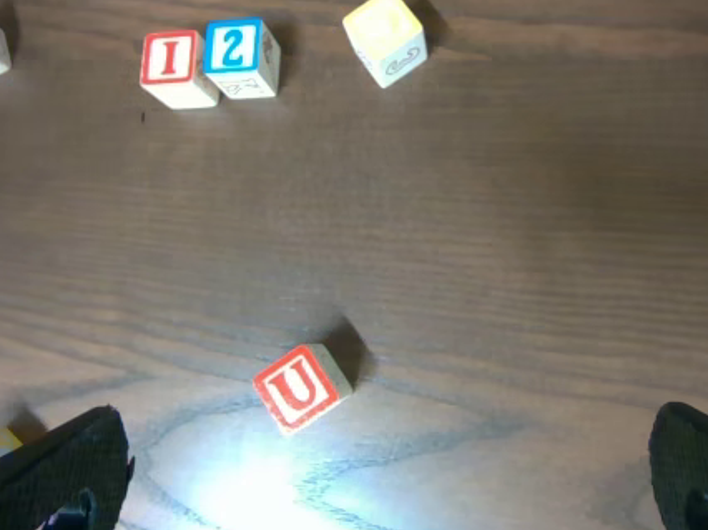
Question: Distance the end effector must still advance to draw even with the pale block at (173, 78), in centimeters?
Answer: Estimated 21.4 cm.

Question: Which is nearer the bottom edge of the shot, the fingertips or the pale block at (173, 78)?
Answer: The fingertips are closer to the bottom edge than the pale block at (173, 78).

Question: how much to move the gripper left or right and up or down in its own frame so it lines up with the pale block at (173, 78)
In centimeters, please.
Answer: To center the pale block at (173, 78) on the tool axis, the gripper moves 10.7 cm to the left and 3.7 cm up.

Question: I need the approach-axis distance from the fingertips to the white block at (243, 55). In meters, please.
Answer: Around 0.213 m to go.

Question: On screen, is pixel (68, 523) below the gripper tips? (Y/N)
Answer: Y.

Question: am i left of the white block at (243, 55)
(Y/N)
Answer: N

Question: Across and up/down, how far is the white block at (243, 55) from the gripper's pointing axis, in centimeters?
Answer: The gripper should go 7.0 cm to the left and 4.8 cm up.

